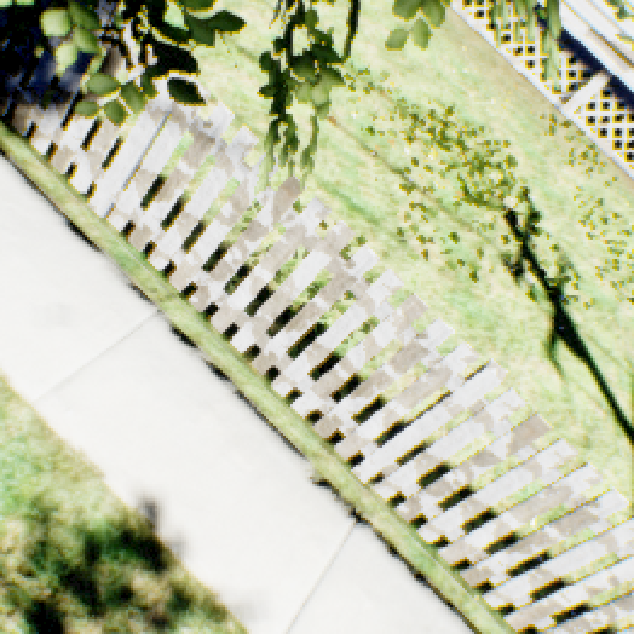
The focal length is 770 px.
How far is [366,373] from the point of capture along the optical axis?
5930mm

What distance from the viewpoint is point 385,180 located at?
810 cm

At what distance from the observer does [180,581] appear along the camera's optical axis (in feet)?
12.5

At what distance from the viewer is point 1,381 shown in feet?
12.7

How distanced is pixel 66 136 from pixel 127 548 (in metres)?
2.71

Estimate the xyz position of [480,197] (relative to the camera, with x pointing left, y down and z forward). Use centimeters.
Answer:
(-187, -141, 922)

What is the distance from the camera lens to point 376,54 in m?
10.1

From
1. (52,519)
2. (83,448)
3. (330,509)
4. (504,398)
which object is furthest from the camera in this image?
(330,509)

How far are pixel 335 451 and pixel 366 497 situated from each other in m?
0.39

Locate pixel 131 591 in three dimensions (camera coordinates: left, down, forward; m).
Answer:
(0.89, 1.30, 3.64)

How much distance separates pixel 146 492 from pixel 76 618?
2.52 ft

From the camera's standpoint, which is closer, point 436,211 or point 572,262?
point 436,211

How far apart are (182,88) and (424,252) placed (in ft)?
20.4

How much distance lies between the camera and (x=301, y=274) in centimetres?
466

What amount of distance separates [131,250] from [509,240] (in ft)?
16.5

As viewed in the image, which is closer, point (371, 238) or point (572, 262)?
point (371, 238)

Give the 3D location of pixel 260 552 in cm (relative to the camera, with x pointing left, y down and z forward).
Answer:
(32, 128, 423)

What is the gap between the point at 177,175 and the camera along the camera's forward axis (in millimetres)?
4730

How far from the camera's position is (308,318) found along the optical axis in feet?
15.7

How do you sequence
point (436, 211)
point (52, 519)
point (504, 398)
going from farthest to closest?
point (436, 211), point (504, 398), point (52, 519)

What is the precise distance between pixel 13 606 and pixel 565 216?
9.01 meters

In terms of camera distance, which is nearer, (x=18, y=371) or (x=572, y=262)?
(x=18, y=371)

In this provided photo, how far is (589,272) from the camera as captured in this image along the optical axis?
32.4ft
